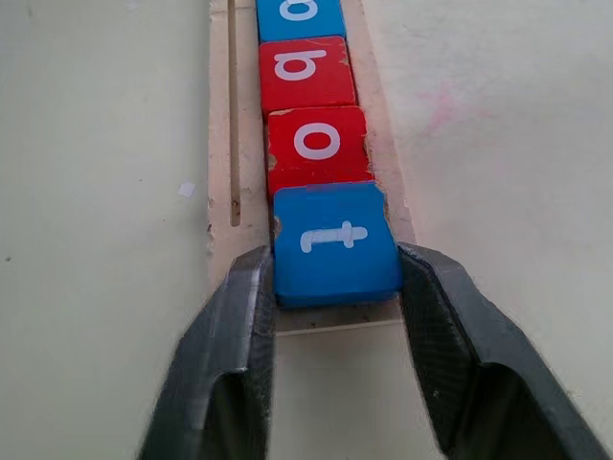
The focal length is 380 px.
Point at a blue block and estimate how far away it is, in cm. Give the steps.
Location: (335, 246)
Edges: (330, 184), (339, 303)
Apparent size = √((339 - 330)² + (303 - 184)²) = 119 px
Actual size ≈ 3.2 cm
Distance from the camera = focal length · actual size / apparent size = 380 · 3.2 / 119 = 10.2 cm
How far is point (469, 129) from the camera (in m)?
0.134
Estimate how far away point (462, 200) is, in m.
0.123
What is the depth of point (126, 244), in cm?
12.5
